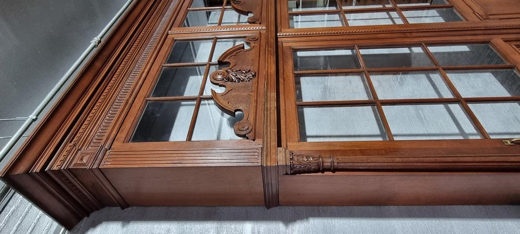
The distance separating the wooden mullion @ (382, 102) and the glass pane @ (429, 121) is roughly 16.1 cm.
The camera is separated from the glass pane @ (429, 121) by 96.5 cm.
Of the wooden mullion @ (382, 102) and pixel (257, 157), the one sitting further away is the wooden mullion @ (382, 102).
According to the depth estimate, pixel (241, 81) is 101.4 cm from the camera.
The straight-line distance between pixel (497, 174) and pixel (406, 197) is 23.5 cm.
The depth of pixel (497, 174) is 77.8 cm.
